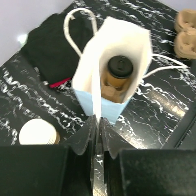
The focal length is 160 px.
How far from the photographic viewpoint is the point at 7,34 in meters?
0.615

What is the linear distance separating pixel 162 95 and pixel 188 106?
0.331 feet

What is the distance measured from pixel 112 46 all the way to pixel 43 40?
30.0 centimetres

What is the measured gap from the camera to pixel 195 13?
2.087ft

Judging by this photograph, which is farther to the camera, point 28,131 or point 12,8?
point 12,8

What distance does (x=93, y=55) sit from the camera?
42.6cm

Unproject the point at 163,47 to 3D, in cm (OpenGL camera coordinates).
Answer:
(27.9, 21.3, -67.0)

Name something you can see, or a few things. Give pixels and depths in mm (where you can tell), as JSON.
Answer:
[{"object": "white handles", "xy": [66, 28]}, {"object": "paper bag", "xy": [86, 71], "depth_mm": 415}, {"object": "takeout coffee cup", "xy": [120, 67], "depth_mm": 505}, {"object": "white straw", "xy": [96, 102]}]

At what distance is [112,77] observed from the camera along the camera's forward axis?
522 mm

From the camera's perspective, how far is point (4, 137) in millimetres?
587

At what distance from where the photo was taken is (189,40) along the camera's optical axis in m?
0.624

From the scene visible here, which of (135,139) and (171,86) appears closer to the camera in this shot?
(135,139)

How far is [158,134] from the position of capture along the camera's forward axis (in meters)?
0.559

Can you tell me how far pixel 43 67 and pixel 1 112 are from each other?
9.52 inches

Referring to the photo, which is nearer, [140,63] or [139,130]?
[140,63]

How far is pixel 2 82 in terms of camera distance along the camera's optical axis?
25.90 inches

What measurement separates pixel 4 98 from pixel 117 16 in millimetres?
606

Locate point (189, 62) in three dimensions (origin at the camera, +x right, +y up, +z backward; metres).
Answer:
(0.376, 0.147, -0.643)
